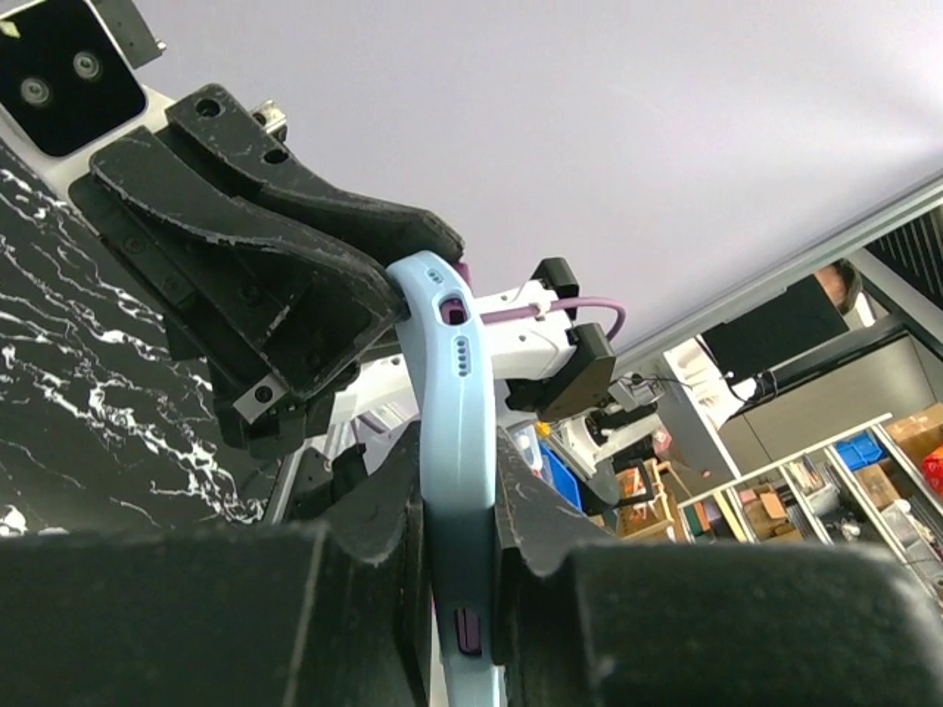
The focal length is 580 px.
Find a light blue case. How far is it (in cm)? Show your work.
Location: (447, 357)
Edges: (422, 484), (494, 474)
Apparent size = √((494 - 422)² + (484 - 474)²) = 73 px
Physical size ≈ 1.2 cm
Depth = focal length · physical size / apparent size = 580 · 1.2 / 73 = 9.5 cm
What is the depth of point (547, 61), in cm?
66.9
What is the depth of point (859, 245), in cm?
80.6
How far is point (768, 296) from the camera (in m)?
0.867
